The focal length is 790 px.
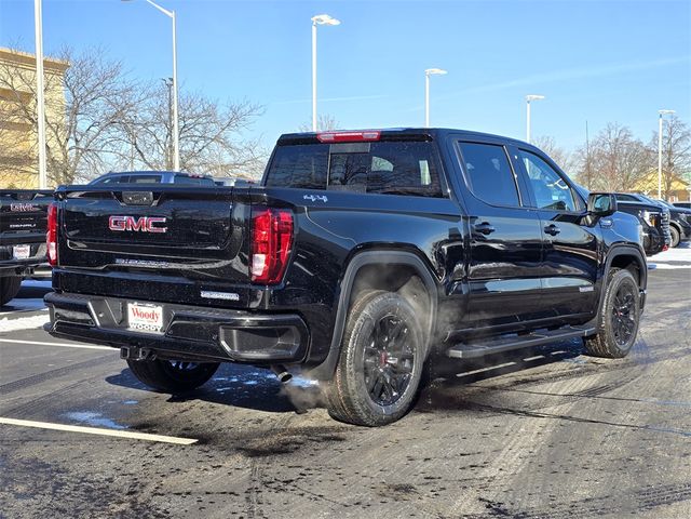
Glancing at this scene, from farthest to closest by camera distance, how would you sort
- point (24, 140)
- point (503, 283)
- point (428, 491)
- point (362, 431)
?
point (24, 140)
point (503, 283)
point (362, 431)
point (428, 491)

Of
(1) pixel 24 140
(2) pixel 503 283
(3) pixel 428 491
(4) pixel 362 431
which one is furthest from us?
(1) pixel 24 140

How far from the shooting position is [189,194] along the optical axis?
4.48 metres

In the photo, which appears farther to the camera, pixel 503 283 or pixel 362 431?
pixel 503 283

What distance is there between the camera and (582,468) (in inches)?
166

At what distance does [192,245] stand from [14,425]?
181 centimetres

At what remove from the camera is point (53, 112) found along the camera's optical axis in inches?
1148

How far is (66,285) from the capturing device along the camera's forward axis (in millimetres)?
5031

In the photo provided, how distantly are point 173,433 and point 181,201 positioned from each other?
4.78ft

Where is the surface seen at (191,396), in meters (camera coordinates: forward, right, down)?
(5.89, -1.15, 1.02)

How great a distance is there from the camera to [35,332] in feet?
29.0

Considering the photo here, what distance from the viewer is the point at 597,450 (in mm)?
4547

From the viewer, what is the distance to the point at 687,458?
439cm

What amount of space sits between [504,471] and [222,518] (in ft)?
5.02

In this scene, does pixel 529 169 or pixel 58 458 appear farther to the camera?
pixel 529 169

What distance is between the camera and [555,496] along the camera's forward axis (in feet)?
12.5

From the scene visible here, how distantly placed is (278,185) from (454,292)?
1.83 metres

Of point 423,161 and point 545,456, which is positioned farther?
point 423,161

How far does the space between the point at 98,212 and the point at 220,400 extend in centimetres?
172

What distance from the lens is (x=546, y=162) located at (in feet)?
22.0

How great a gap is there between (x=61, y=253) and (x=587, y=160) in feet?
136

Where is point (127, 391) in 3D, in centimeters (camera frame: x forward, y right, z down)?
(602, -166, 101)

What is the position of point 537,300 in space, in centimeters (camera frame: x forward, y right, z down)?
(629, 153, 32)
